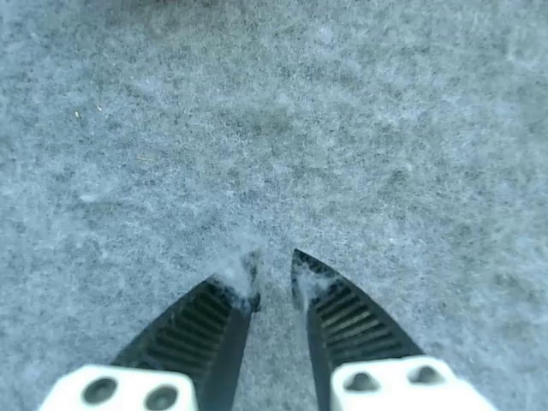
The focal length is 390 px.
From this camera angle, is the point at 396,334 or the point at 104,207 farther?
the point at 104,207

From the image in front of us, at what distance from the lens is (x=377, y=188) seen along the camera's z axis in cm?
13.4

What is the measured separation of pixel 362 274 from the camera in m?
0.132

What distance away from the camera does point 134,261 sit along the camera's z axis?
137mm

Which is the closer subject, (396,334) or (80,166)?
(396,334)

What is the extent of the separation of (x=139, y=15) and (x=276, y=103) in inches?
2.41

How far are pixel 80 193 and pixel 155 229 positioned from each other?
0.101ft

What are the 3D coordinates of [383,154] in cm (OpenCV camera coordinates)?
(3.8, -1.7, 13.4)

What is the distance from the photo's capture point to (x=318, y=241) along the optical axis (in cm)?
13.3

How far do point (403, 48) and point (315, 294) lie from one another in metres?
0.091

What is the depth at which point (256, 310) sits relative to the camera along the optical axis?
130mm

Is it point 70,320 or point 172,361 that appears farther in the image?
point 70,320

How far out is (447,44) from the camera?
13.6cm

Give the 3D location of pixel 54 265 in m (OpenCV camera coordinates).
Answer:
(-0.078, 0.022, 0.138)

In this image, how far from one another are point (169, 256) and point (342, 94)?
8.4cm

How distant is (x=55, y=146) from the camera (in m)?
0.142

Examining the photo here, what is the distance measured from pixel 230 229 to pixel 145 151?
42 millimetres

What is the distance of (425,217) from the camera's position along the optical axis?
132 millimetres

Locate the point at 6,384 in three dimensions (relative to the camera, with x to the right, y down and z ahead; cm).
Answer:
(-9.5, 6.4, 13.6)

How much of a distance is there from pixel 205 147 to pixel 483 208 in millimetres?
98

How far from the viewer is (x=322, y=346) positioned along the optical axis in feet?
0.304
